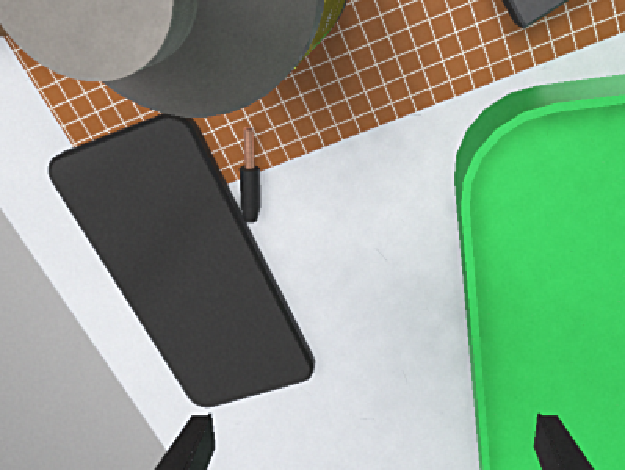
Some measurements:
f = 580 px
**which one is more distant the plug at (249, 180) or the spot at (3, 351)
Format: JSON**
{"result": "spot at (3, 351)"}

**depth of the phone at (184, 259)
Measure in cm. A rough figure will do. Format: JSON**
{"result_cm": 28}

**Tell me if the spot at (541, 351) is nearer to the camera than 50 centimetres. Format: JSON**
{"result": true}

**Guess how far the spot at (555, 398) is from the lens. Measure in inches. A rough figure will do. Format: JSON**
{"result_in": 12}

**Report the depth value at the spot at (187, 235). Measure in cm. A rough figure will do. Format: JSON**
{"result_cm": 27}

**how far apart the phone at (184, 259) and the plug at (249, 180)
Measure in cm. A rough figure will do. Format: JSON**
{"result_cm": 5}

